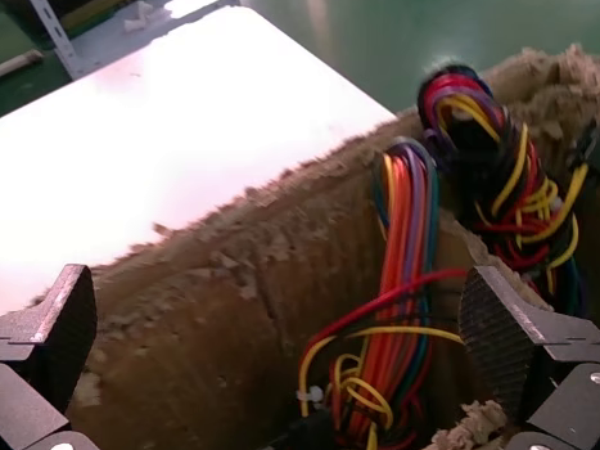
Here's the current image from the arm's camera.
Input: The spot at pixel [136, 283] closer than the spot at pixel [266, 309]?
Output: Yes
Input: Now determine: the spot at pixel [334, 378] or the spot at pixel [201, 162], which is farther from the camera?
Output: spot at pixel [201, 162]
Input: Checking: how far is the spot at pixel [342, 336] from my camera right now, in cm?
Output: 20.1
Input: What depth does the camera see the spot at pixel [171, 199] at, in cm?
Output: 62.9
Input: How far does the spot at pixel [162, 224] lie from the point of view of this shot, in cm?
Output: 61.0
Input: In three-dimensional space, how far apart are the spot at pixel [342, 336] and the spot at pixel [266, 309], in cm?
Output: 4.4
